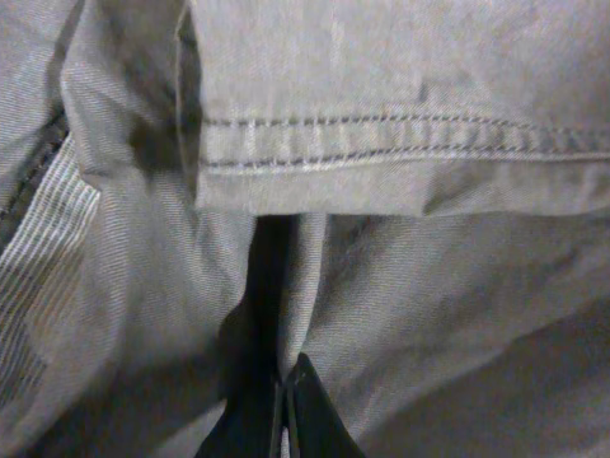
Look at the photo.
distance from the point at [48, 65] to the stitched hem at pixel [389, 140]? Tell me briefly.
I get 8.8 cm.

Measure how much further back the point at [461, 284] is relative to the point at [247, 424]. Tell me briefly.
By about 6.1 cm.

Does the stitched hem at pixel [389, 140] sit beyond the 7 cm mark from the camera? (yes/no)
Yes.

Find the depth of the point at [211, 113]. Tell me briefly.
It's about 9.9 cm away.

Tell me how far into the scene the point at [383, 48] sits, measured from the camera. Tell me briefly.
That's 11.6 cm.

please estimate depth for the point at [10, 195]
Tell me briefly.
Depth: 10.0 cm.

